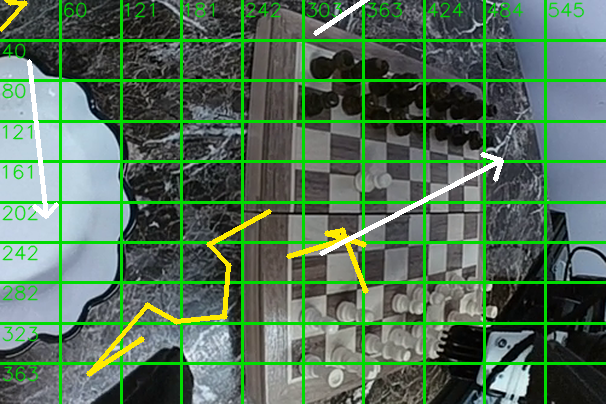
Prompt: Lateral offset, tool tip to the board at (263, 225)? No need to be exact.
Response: left by 2 in

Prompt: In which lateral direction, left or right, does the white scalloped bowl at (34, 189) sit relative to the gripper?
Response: left

